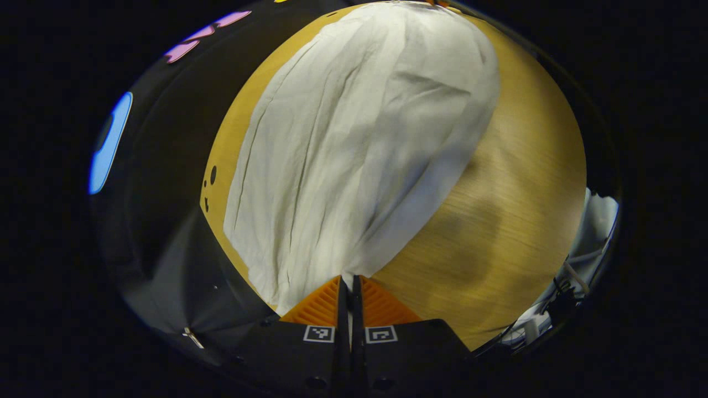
### which is deeper the trousers at x=354, y=149 or the spot at pixel x=401, y=271
Answer in JSON.
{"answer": "trousers at x=354, y=149"}

### Work out how far the spot at pixel x=421, y=83 is from the camera's viewpoint. [m] Answer in JSON.
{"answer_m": 0.115}

### distance from the spot at pixel x=214, y=237 to the trousers at x=354, y=149? [m] Answer in JSON.
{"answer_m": 0.591}

### What's nearer the camera in this picture, the spot at pixel x=437, y=105 or the spot at pixel x=269, y=291? Answer in JSON.
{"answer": "spot at pixel x=437, y=105"}

### What distance separates the spot at pixel x=214, y=237 from the camera? [m] Answer in JSON.
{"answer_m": 0.454}

### What depth does the camera see the spot at pixel x=259, y=111 at? [m] Answer in JSON.
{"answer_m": 0.236}

### How far off is the spot at pixel x=225, y=267 from whoever took this picture? [m] Answer in JSON.
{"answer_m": 0.431}

### The spot at pixel x=225, y=267 to the spot at pixel x=269, y=291, how far? [m] Answer in JSON.
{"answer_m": 0.412}

